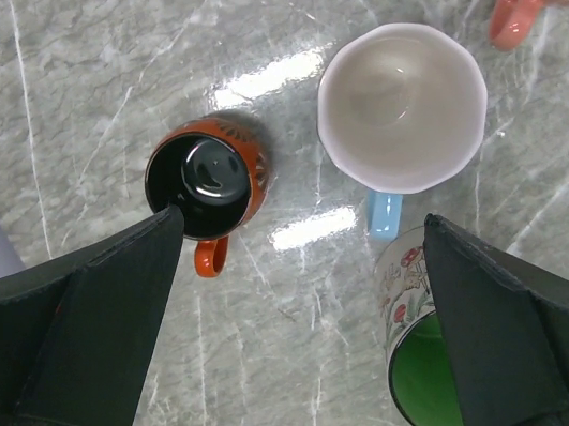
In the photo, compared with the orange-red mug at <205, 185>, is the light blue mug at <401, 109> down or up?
up

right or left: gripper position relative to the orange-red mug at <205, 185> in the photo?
right

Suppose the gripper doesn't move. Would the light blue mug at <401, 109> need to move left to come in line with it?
Yes.

